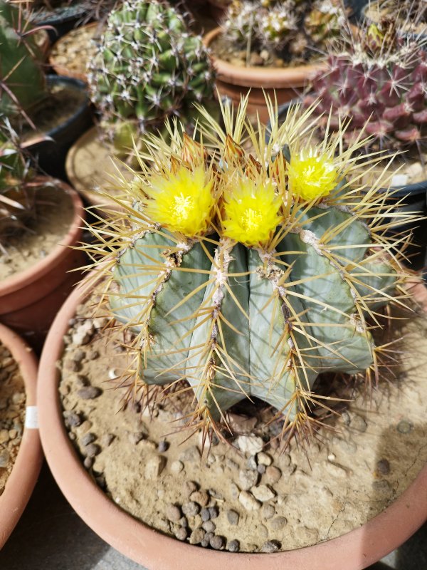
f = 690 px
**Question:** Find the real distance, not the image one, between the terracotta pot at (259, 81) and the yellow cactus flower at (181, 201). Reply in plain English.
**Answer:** 288mm or so.

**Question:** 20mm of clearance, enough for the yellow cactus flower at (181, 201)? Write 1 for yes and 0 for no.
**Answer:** 0

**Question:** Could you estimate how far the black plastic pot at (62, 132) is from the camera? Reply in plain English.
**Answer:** It's 584mm away.

